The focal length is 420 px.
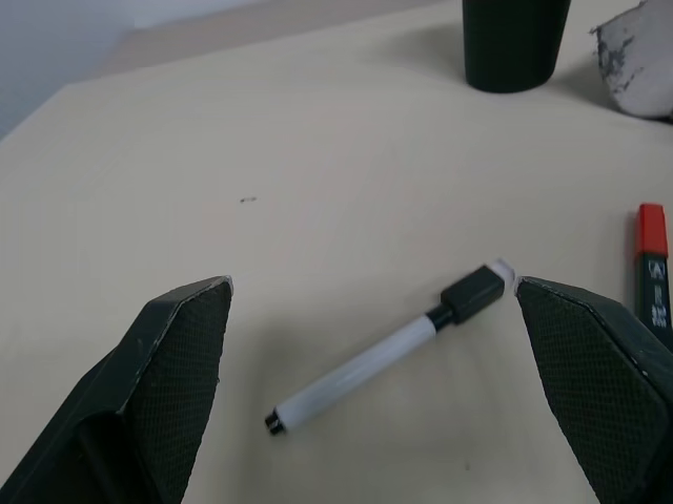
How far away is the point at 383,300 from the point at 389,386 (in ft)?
0.128

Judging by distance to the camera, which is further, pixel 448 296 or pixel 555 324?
pixel 448 296

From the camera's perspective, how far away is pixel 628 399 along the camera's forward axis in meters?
0.063

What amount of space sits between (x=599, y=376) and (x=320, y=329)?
0.360ft

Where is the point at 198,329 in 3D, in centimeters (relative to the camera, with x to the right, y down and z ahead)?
(-2.7, 1.5, 8.2)

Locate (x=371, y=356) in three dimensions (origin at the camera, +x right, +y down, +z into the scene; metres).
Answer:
(0.012, 0.037, 0.149)

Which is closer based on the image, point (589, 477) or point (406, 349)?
point (589, 477)

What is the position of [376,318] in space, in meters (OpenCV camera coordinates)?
(0.016, 0.026, 0.168)

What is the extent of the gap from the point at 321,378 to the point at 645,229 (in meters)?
0.145

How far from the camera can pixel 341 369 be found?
14.8cm

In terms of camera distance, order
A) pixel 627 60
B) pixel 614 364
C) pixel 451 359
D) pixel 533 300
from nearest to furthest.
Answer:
1. pixel 614 364
2. pixel 533 300
3. pixel 451 359
4. pixel 627 60

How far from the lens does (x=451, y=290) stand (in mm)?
159

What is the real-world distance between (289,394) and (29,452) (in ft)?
0.324

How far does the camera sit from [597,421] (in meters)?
0.071

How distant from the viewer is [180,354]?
72mm

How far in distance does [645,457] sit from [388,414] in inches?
3.40

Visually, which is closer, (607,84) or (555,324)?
(555,324)

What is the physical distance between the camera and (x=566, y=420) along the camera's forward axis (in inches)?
3.22

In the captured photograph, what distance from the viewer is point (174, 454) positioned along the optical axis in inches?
2.69

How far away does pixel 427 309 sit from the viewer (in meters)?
0.168

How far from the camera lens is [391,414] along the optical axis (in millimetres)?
138

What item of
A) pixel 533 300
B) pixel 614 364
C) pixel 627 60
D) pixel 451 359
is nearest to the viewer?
pixel 614 364

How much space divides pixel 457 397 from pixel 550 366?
0.181ft
